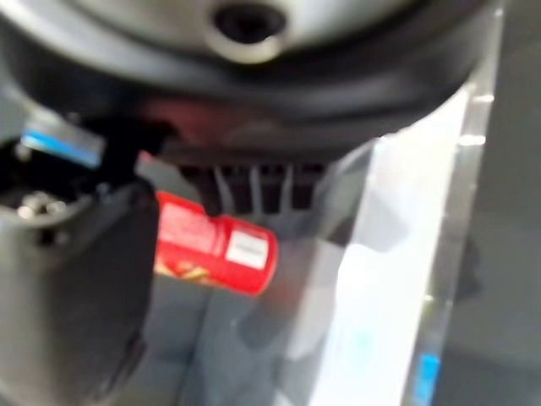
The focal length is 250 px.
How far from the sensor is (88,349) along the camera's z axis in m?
0.087

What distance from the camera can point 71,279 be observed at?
0.234 ft

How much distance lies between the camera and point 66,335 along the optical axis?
78 millimetres

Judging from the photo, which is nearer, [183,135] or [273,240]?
[183,135]

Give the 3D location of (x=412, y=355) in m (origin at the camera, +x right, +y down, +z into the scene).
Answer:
(0.097, 0.097, 0.170)

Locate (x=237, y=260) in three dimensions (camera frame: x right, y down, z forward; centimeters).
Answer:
(-2.7, 4.3, 22.1)

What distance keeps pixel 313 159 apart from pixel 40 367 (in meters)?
0.108

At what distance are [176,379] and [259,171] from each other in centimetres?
37.2

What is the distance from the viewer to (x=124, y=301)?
94mm

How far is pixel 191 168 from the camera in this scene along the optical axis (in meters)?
0.109

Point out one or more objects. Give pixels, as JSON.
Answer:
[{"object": "canister", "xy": [215, 251]}]

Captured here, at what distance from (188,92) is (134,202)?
5.3 cm

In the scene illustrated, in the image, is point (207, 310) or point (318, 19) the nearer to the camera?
point (318, 19)

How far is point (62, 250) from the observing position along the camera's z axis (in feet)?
0.218

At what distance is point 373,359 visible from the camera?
0.146 metres

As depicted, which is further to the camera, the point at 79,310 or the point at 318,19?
the point at 79,310

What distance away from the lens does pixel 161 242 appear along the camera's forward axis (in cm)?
19.7

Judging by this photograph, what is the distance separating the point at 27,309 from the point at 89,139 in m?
0.049
